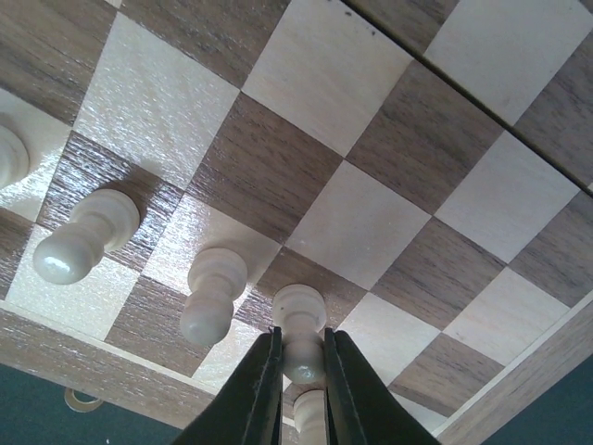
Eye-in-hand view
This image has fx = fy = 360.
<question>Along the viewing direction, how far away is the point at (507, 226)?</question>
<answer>~10.3 cm.</answer>
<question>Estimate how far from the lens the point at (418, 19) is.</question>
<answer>~8.1 cm.</answer>
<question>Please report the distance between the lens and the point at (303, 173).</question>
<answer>~9.5 cm.</answer>
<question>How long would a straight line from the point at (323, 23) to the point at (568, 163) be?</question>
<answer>~7.5 cm.</answer>
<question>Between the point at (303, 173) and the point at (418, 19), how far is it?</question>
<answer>~4.4 cm.</answer>
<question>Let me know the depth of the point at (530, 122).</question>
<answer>~9.1 cm.</answer>
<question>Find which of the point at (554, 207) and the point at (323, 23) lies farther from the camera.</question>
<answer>The point at (554, 207).</answer>
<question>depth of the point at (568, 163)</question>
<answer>~9.6 cm.</answer>
